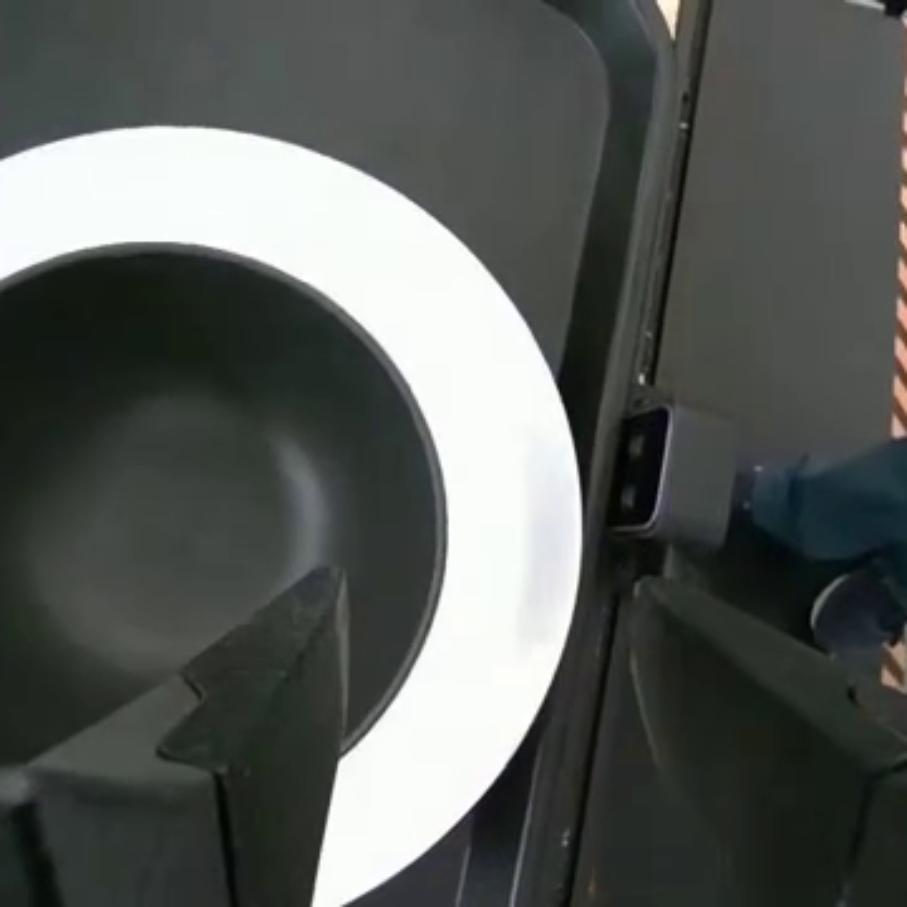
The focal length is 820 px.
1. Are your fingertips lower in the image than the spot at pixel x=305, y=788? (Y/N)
N
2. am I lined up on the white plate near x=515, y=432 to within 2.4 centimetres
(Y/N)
N
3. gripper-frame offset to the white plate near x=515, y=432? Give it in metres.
0.02 metres right, 0.03 metres down, 0.17 metres forward
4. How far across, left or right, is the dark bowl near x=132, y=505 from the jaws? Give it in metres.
0.10 metres left
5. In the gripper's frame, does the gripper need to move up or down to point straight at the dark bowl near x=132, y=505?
Down
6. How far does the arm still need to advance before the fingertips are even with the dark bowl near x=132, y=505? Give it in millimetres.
Approximately 150 millimetres
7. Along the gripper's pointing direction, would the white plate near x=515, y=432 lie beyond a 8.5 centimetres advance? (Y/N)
Y
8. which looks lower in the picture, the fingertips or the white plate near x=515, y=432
The fingertips
